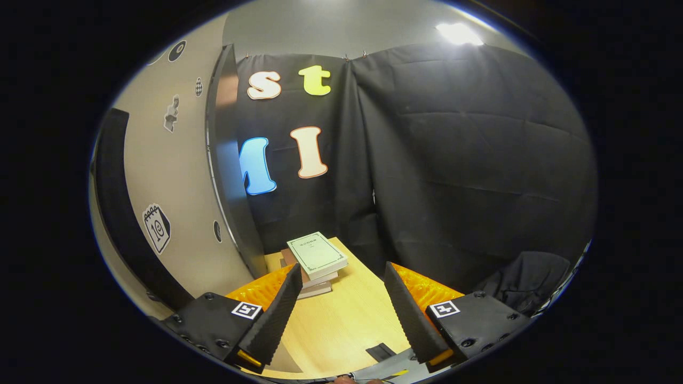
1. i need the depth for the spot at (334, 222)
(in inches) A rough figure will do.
40 inches
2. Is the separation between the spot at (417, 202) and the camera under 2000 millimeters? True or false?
true
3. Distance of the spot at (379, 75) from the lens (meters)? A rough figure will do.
0.76 meters
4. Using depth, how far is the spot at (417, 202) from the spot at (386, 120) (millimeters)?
515 millimeters
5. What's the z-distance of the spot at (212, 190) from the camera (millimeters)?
268 millimeters
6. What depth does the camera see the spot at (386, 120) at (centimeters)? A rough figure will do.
81 centimeters
